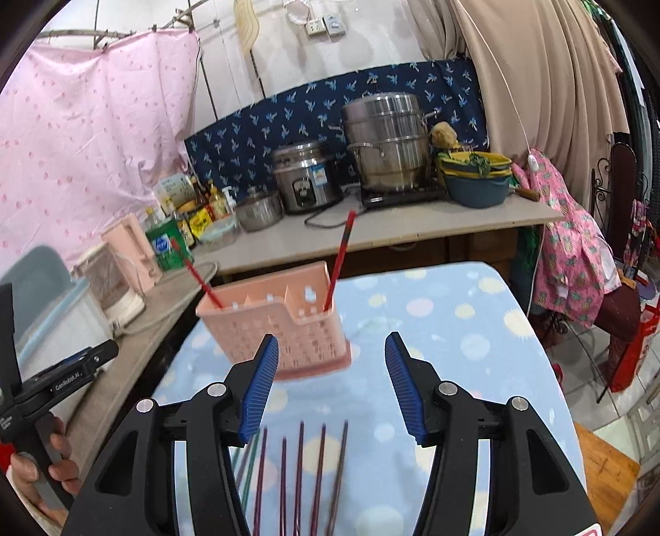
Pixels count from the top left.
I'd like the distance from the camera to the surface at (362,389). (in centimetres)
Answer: Approximately 31.9 cm.
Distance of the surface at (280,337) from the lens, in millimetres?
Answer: Approximately 323 mm.
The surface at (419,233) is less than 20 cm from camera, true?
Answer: No.
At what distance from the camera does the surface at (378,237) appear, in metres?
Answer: Approximately 0.632 m.
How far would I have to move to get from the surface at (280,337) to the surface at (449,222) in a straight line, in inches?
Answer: Approximately 20.8 in.
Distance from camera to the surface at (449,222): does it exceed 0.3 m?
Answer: Yes.
